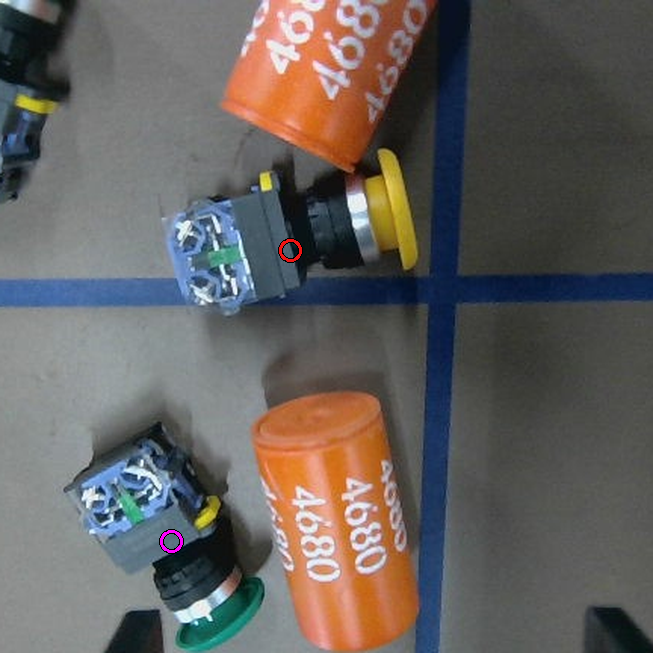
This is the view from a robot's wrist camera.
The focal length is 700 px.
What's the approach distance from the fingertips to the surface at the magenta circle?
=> 8.9cm or so.
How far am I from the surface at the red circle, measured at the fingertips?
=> About 11.7cm.
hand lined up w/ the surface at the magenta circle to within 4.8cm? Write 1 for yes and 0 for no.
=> 0
